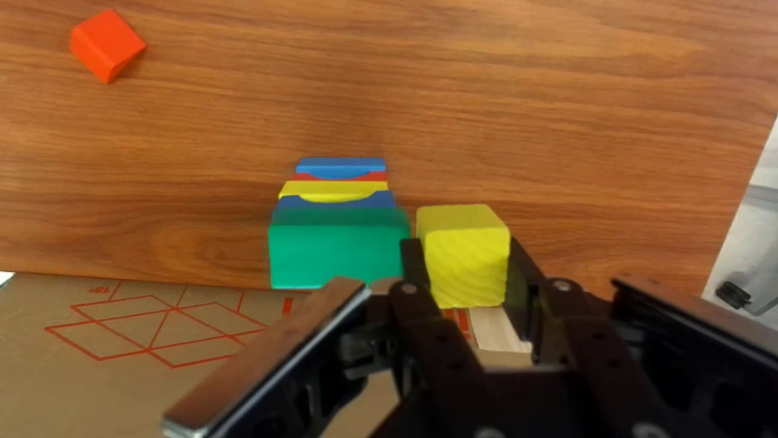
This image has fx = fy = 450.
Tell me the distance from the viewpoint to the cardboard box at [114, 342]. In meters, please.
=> The cardboard box at [114, 342] has a depth from the camera of 0.320 m.
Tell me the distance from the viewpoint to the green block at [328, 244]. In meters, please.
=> The green block at [328, 244] has a depth from the camera of 0.189 m.
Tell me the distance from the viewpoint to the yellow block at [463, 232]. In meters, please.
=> The yellow block at [463, 232] has a depth from the camera of 0.155 m.
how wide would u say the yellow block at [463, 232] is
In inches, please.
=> To grasp the yellow block at [463, 232], the gripper must open about 1.2 in.
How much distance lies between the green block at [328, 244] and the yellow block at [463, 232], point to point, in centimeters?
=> From the green block at [328, 244] to the yellow block at [463, 232] it is 6.2 cm.
